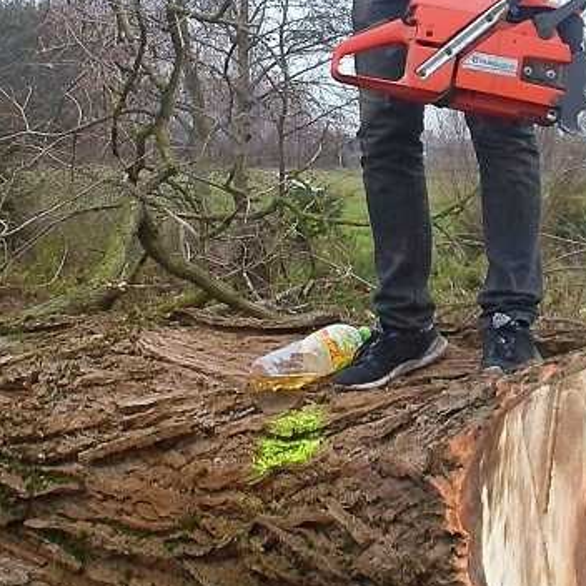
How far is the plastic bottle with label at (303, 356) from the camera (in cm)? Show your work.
Edge pixels: (257, 379), (369, 330)
Actual size ≈ 27.5 cm
Apparent size = sqrt((369 - 257)^2 + (379 - 330)^2) = 122 px
Focal length ≈ 1390 px
Distance from the camera = focal length * actual size / apparent size = 1390 * 27.5 / 122 = 313.3 cm
